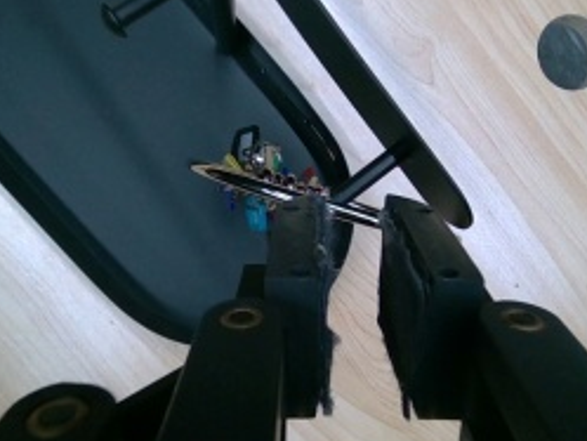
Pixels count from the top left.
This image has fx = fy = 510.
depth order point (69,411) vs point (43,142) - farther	point (43,142)
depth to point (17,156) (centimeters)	30.3
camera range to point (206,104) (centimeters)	31.2
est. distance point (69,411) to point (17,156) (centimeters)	28.6
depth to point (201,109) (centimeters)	31.2
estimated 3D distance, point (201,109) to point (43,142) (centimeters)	9.4
